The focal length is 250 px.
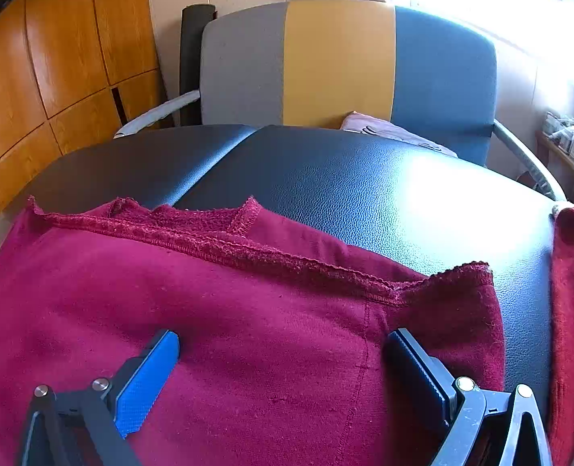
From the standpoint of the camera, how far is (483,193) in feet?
0.76

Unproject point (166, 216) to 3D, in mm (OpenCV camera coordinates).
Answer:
(-97, -15, 184)

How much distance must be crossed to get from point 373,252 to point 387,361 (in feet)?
0.25

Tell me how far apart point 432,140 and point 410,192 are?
64.6cm

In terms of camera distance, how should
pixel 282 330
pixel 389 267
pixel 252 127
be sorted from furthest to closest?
1. pixel 252 127
2. pixel 389 267
3. pixel 282 330

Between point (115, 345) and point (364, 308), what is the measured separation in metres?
0.14

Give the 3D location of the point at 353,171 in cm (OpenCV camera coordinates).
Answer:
(7.2, -6.8, 26.0)

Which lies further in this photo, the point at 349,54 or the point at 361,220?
the point at 349,54

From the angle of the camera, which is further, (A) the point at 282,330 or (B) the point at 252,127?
(B) the point at 252,127

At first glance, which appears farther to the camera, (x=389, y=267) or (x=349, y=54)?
(x=349, y=54)

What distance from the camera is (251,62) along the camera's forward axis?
2.478 ft

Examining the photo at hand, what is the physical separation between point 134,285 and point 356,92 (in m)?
0.83

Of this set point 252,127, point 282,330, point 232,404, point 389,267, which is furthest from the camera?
point 252,127

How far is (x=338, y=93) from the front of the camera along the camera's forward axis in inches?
28.67

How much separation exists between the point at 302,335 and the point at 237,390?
0.135 feet

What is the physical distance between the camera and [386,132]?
0.67 meters

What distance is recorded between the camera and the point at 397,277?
144mm

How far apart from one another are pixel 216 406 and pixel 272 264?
8.2cm

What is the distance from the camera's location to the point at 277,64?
73.1 cm

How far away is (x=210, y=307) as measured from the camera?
12.0cm

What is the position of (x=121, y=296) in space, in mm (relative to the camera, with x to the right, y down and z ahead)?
(-100, 35, 121)

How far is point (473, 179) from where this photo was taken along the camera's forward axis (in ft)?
0.83

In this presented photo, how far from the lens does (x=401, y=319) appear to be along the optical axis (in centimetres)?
12.0
